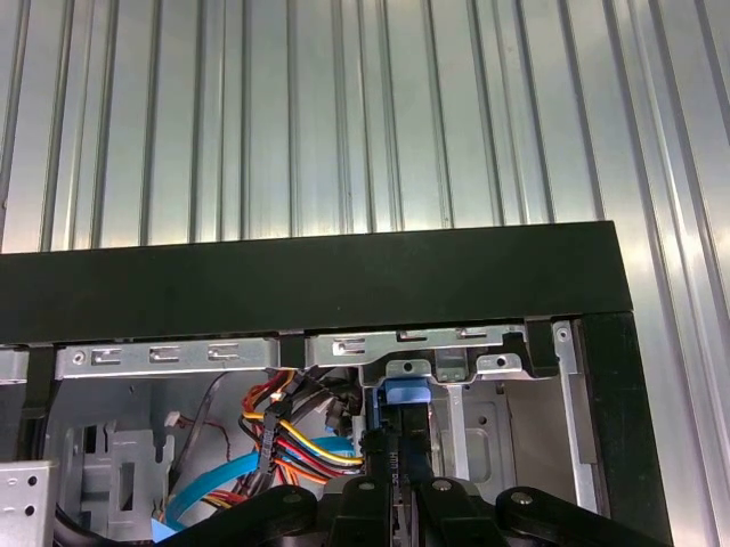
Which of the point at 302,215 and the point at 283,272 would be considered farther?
the point at 302,215

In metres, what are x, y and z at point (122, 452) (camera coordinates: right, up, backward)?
(-0.142, -0.102, -0.263)

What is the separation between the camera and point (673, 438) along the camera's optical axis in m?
0.320

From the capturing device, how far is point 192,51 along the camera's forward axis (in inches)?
15.38

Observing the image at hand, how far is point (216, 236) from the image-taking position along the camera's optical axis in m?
0.357

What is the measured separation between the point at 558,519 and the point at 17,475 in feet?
0.603

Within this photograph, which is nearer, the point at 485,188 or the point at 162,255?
the point at 162,255

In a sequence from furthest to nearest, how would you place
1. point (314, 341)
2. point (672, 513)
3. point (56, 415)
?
1. point (672, 513)
2. point (56, 415)
3. point (314, 341)

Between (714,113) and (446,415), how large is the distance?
0.382 meters

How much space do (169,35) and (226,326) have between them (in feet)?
1.144

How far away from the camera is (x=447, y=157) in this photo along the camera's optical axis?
371 mm

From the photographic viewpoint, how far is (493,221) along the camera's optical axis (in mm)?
359

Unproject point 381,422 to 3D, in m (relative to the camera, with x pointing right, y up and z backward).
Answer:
(0.006, -0.056, -0.175)

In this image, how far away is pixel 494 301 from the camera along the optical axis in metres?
0.165

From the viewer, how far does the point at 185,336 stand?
0.166 meters

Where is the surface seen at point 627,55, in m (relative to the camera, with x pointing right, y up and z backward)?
(0.231, 0.197, -0.391)

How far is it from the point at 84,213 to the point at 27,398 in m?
0.242

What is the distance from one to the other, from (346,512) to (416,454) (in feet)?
0.221

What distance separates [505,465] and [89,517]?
285mm

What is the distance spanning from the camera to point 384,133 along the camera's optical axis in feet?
1.229

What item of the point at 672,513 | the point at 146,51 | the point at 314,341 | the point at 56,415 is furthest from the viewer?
the point at 146,51

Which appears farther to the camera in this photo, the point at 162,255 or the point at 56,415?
the point at 56,415

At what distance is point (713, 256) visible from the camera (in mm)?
348
